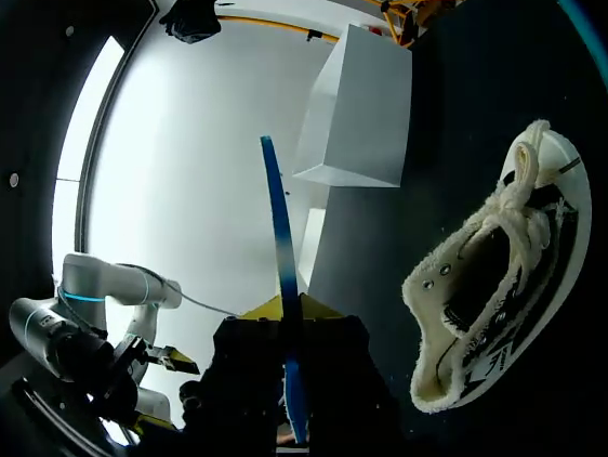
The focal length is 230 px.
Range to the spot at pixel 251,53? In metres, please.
approximately 1.38 metres
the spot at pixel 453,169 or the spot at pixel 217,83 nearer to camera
the spot at pixel 453,169
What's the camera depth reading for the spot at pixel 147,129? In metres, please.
approximately 1.33 metres
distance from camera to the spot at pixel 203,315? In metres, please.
approximately 1.56 metres
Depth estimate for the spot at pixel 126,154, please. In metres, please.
approximately 1.32 metres
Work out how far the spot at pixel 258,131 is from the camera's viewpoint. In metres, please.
approximately 1.48 metres
